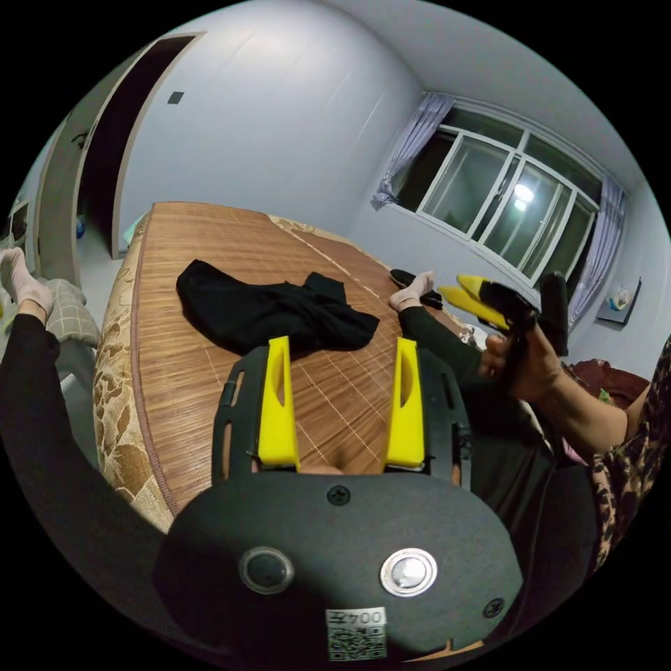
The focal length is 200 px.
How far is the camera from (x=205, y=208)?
957 millimetres

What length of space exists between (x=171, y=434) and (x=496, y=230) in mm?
3130

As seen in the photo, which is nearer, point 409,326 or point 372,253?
point 409,326

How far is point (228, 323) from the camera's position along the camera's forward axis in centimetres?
33.2

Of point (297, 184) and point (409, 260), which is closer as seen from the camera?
point (297, 184)

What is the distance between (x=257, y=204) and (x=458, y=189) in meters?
2.677

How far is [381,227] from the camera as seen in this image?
2.699 meters

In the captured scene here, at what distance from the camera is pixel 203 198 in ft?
4.573

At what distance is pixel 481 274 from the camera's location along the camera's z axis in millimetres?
1960

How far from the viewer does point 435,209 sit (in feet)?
7.316

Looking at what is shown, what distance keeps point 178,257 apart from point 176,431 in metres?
0.556

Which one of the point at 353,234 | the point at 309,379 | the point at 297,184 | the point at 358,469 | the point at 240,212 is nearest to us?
the point at 358,469

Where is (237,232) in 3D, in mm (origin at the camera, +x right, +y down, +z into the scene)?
(-519, -569, 867)

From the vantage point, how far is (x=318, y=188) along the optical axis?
2164 millimetres

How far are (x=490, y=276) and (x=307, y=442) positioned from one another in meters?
2.681

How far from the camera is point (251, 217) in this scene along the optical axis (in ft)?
3.990

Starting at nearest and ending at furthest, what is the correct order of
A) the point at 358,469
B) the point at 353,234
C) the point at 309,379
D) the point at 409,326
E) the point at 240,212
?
the point at 358,469, the point at 309,379, the point at 409,326, the point at 240,212, the point at 353,234

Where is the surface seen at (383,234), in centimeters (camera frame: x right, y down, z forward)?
(70.7, -162.2, 270.5)

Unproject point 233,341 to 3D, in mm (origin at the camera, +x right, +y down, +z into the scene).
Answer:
(-186, 0, 327)

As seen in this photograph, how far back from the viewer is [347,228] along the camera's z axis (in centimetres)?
300.7

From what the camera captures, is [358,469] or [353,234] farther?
[353,234]

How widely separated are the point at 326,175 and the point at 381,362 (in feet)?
8.964

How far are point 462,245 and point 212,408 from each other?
286.5 centimetres
